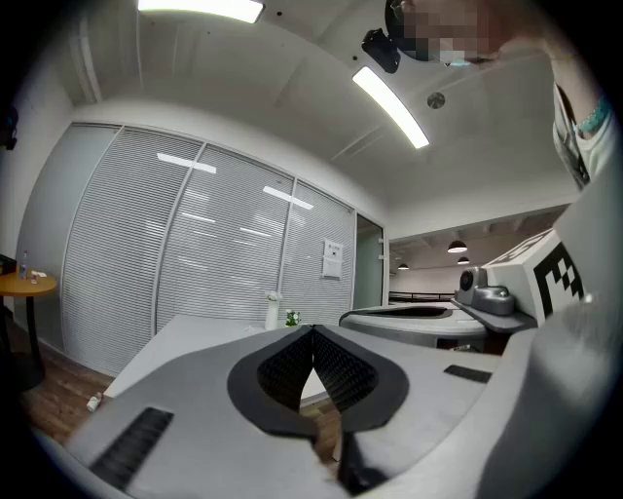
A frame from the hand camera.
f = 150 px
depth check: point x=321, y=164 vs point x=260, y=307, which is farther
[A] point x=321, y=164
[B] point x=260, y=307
[A]
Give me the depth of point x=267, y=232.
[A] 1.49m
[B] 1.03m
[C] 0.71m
[A]
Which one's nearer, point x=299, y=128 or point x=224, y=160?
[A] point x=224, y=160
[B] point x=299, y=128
[A]
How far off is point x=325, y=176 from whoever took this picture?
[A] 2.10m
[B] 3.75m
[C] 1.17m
[A]
